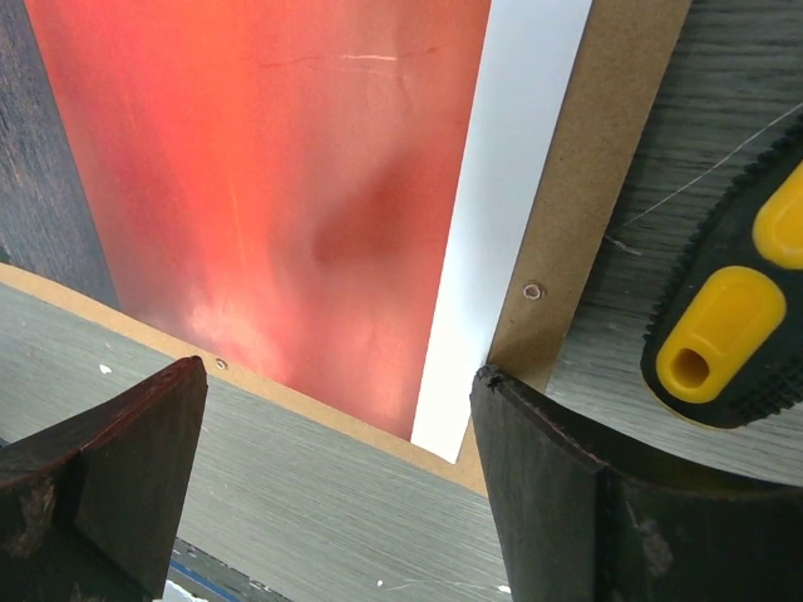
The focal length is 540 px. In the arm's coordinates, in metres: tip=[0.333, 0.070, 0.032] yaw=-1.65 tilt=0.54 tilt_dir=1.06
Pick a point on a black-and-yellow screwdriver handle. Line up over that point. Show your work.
Black-and-yellow screwdriver handle: at (769, 320)
Going straight down, the gripper lands at: (368, 332)
Error right in the image: about 0.079 m
Error up in the image: about 0.054 m
Image right, in the arm's axes = (cos(yaw), sin(yaw)) = (cos(-1.65), sin(-1.65)) = (-0.079, -0.997)
Image up, in the arm's axes = (-sin(yaw), cos(yaw)) = (0.997, -0.079)
Move = error right * image right + error up * image up = 0.079 * (-0.079, -0.997) + 0.054 * (0.997, -0.079) = (0.048, -0.083) m
Target = tip + move = (0.333, 0.070) + (0.048, -0.083) = (0.381, -0.013) m
Length of the move = sqrt(0.048^2 + (-0.083)^2) = 0.096 m
Lined up to begin with (within 0.02 m)? 0.096 >= 0.02, so no
